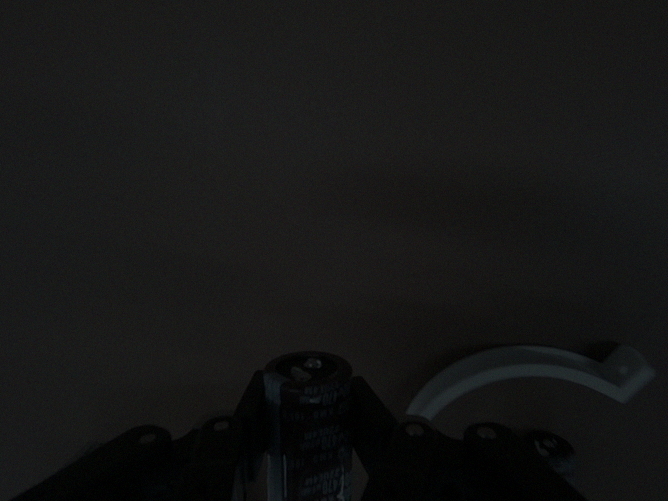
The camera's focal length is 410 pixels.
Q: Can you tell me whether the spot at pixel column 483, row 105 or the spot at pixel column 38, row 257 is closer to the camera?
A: The spot at pixel column 483, row 105
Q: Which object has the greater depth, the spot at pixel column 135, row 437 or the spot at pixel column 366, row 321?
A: The spot at pixel column 366, row 321
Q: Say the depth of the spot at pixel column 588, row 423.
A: 25.4 centimeters
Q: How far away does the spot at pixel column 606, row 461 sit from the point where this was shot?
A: 25.8 centimeters
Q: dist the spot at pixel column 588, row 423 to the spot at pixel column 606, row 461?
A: 3.0 centimeters
